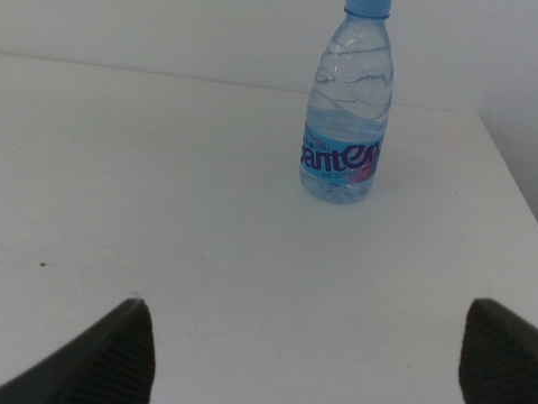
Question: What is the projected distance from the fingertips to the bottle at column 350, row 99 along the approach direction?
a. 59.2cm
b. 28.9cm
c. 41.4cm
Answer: b. 28.9cm

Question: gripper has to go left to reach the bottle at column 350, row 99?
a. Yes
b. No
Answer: b. No

